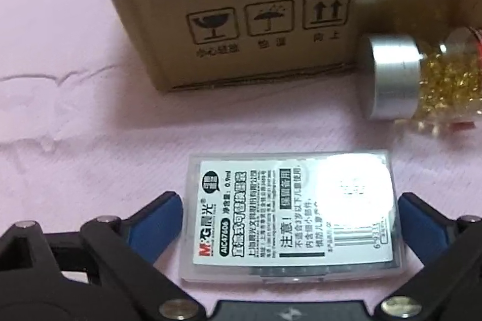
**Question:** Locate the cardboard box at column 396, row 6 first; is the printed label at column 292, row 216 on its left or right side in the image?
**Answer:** left

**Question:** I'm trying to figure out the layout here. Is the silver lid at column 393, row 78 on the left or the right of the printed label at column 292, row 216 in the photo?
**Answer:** right

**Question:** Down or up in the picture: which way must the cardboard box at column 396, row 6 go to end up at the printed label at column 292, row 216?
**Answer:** down

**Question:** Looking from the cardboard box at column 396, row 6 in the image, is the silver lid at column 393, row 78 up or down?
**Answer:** down

